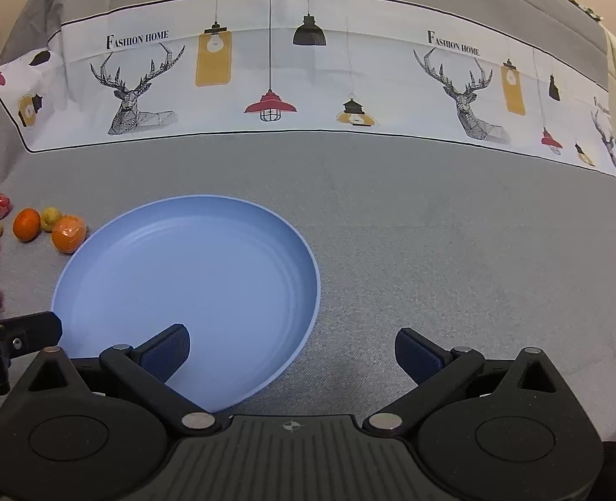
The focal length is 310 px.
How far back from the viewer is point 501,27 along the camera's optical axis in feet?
1.58

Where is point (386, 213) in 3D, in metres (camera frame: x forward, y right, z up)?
(0.325, 0.082, 0.039)

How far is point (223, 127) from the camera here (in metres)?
0.44

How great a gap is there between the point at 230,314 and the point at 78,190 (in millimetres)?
283

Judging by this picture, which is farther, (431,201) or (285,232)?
(431,201)

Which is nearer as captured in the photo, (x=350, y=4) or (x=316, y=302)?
(x=316, y=302)

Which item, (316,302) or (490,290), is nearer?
(316,302)

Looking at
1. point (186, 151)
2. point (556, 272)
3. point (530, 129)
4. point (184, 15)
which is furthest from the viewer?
point (530, 129)

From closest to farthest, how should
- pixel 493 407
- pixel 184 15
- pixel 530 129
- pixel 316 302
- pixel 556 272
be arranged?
pixel 493 407 → pixel 316 302 → pixel 556 272 → pixel 184 15 → pixel 530 129

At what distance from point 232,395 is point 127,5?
662 millimetres

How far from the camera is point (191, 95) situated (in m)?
0.47

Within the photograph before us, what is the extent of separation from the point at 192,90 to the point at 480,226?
1.579ft

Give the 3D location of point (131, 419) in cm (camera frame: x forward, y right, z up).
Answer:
(5.1, -3.5, -3.4)

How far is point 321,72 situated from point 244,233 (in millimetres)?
369

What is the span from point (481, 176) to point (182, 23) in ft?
1.85

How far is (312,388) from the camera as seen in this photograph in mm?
190

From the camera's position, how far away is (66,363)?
65 mm

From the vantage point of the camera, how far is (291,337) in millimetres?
204

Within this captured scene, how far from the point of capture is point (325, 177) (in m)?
0.36

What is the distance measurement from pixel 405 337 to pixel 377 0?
24.11 inches

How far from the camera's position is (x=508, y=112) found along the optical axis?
0.53 m

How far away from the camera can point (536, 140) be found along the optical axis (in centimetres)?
53.8

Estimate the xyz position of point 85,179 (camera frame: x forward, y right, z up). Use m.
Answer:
(0.338, -0.292, 0.095)
